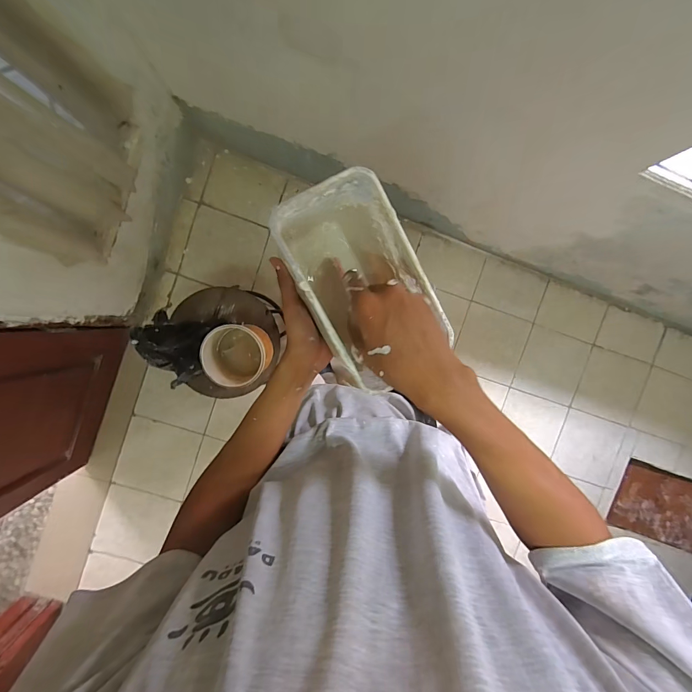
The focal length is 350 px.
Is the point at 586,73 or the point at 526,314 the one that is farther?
the point at 526,314

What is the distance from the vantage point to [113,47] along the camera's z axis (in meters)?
0.893

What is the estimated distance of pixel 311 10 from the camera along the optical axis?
1039 mm

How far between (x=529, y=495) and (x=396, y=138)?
4.250 feet

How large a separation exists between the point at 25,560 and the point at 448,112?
7.875 ft

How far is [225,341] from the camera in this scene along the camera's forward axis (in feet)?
3.316

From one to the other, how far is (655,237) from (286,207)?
1.195 m

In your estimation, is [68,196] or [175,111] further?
[175,111]

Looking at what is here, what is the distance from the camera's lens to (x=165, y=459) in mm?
1483

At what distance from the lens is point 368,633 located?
0.654 feet

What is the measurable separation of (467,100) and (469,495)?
3.851 feet

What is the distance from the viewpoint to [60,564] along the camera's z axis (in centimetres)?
143.3

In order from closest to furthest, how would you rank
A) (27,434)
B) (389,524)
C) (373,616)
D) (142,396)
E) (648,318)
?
(373,616) < (389,524) < (27,434) < (142,396) < (648,318)

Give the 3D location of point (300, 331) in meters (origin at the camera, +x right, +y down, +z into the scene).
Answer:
(-0.056, -0.018, 0.434)

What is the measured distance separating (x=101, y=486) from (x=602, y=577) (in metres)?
1.732

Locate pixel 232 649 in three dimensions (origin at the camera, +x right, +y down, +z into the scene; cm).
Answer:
(-5.9, 15.7, 18.3)

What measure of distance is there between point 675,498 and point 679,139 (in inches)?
68.36

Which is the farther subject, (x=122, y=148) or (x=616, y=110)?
(x=122, y=148)

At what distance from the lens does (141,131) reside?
1117 mm

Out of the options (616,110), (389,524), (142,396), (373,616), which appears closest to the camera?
(373,616)

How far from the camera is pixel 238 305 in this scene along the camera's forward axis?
41.21 inches

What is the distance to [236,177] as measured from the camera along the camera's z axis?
1.486 metres

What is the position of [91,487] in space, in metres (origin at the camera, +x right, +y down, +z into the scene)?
(-1.039, 0.576, 1.446)
